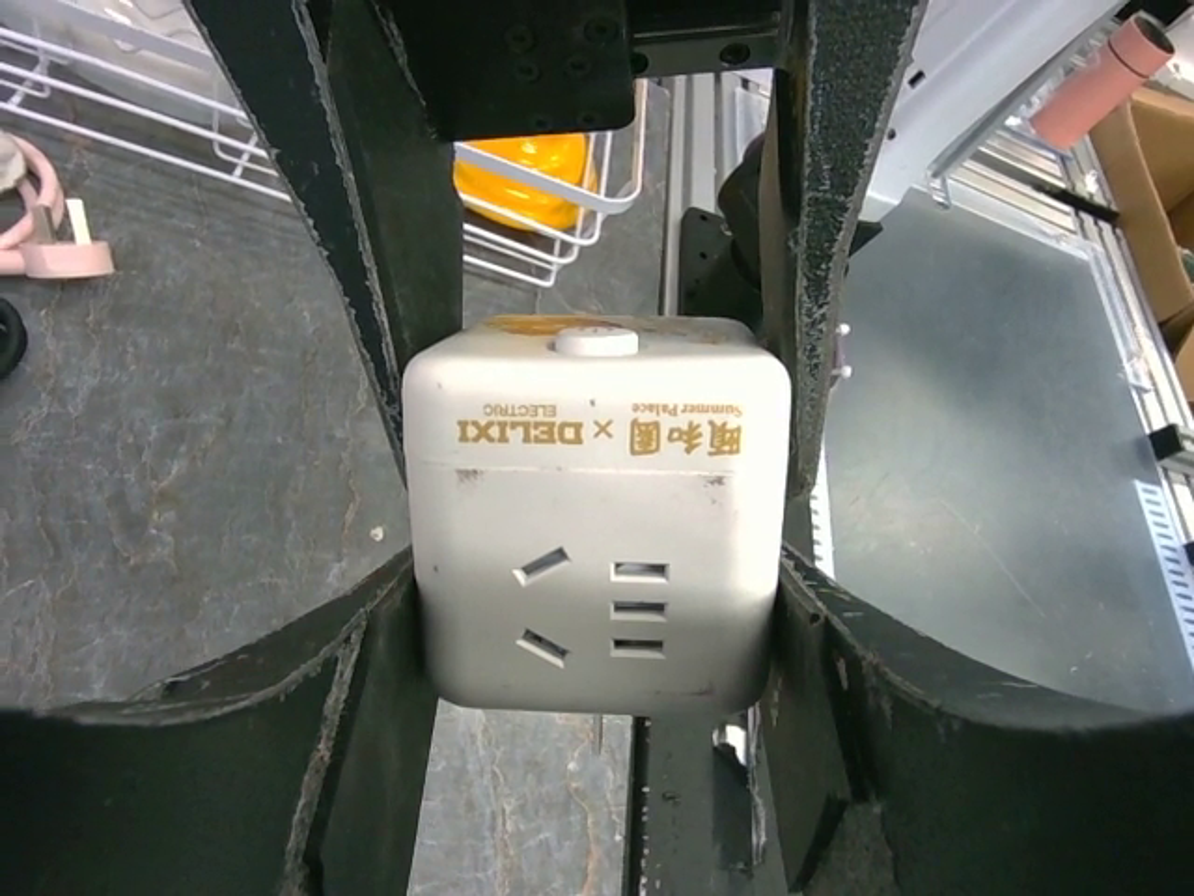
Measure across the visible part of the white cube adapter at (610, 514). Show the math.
Actual size: about 5.4 cm
Edge pixels: (411, 512), (780, 517)
Size in the image = sqrt((780 - 411)^2 + (517 - 512)^2) = 369 px
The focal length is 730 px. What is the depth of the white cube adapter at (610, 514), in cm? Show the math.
Distance = focal length * actual size / size in the image = 730 * 5.4 / 369 = 10.7 cm
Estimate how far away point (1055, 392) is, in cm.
66.3
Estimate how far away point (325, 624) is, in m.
0.093
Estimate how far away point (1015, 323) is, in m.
0.688
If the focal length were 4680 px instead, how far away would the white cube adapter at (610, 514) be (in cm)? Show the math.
Distance = focal length * actual size / size in the image = 4680 * 5.4 / 369 = 68.5 cm
